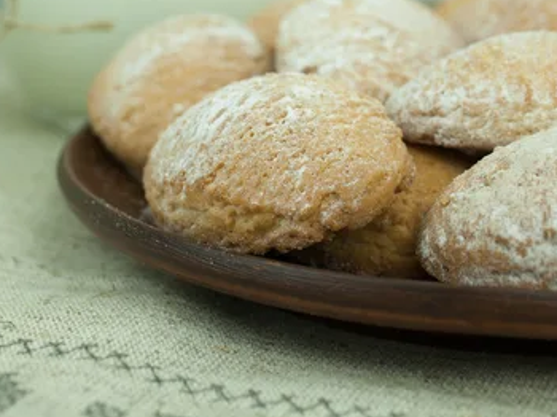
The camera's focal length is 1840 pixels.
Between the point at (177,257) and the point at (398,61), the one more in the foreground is the point at (177,257).
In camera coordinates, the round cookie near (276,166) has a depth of 47.5 cm.
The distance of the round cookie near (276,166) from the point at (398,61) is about 9.3 cm.
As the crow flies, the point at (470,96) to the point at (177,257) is 9.1 cm.
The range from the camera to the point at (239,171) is 47.8 cm.
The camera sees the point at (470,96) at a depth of 49.9 cm.
